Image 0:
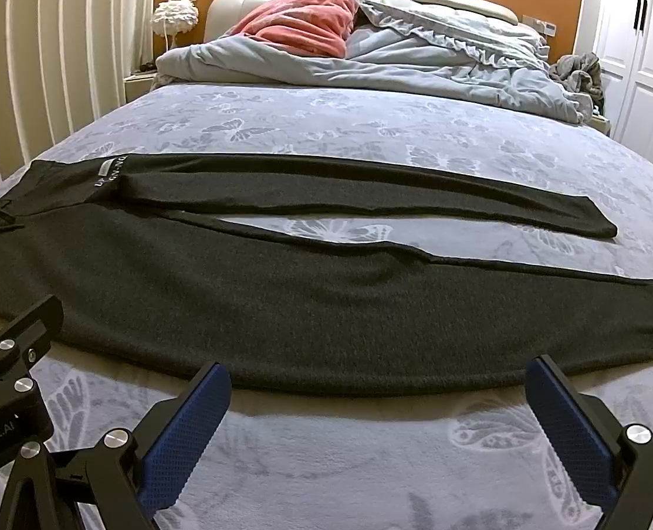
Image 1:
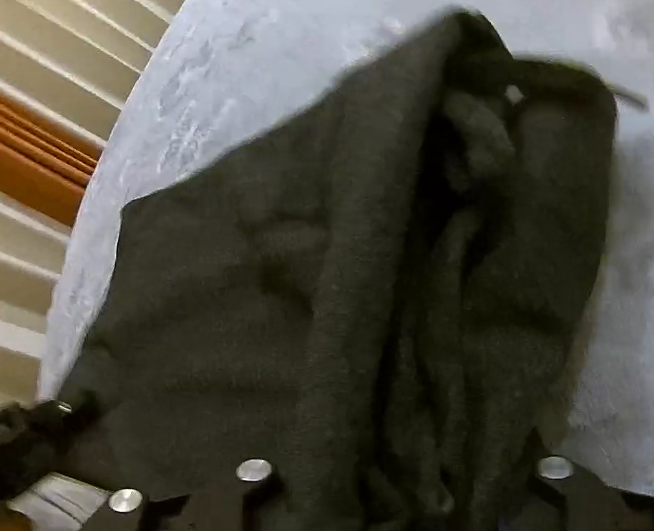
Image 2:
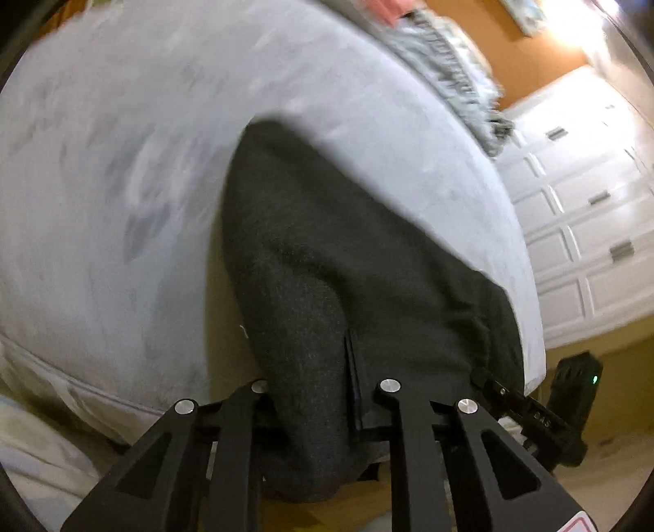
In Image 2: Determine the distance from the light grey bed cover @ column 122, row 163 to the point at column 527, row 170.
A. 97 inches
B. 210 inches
A
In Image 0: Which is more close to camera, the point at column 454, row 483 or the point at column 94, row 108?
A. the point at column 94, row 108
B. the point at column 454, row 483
B
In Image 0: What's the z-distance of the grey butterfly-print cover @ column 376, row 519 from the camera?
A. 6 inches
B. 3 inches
A
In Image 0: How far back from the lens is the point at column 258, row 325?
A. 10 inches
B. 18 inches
A
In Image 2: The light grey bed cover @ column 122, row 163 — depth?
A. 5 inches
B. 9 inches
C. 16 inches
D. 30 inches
A
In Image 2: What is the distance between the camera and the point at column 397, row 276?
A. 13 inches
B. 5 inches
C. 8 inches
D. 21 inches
C
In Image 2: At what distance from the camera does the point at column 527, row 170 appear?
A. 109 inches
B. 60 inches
B
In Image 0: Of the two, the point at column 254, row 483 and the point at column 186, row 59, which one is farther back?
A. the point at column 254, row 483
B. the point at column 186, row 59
B
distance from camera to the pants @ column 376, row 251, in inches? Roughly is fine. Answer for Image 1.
4 inches
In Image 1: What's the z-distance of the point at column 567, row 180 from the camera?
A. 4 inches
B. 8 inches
A
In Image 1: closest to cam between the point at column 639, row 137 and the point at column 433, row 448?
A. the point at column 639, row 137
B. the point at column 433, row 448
B
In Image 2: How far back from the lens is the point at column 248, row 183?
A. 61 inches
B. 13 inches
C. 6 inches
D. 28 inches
C
